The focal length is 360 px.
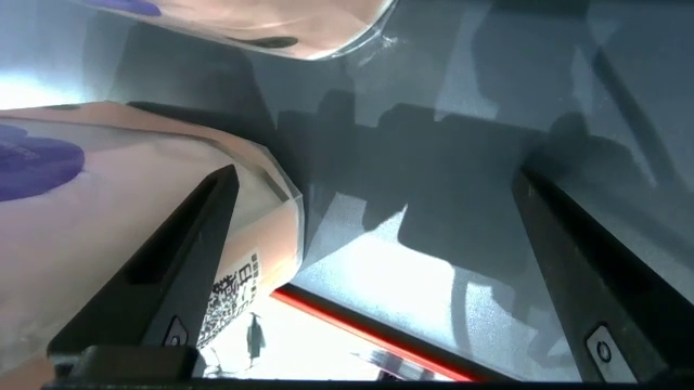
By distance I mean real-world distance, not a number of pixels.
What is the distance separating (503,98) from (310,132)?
3.11 inches

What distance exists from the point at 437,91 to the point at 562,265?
0.227ft

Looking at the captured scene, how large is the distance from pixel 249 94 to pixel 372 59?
0.064 m

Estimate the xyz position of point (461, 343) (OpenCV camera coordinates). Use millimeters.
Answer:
(54, 66, 159)

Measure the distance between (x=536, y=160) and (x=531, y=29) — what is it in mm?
41

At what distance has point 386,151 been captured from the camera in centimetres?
14.5

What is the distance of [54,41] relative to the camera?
22.9cm

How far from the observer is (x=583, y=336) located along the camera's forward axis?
0.280 feet

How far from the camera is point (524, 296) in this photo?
13.8cm

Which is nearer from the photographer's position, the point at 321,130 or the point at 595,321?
the point at 595,321

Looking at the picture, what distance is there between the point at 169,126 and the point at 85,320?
13.7 cm

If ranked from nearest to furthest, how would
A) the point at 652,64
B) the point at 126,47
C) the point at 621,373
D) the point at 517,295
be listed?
the point at 621,373, the point at 652,64, the point at 517,295, the point at 126,47

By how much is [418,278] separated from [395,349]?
35 millimetres

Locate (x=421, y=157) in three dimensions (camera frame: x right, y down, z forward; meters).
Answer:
(0.031, -0.015, 0.139)

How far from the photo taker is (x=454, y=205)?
0.455ft

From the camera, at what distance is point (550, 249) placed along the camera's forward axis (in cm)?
9.9

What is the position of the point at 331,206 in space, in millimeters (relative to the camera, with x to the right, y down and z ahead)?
(-4, 5, 168)

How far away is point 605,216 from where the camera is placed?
11.6 centimetres

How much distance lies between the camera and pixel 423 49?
124 mm

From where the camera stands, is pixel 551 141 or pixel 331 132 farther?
pixel 331 132

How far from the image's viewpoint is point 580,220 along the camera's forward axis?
0.093m

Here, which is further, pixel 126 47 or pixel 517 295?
pixel 126 47

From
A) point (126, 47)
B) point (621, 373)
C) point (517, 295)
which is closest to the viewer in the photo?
point (621, 373)
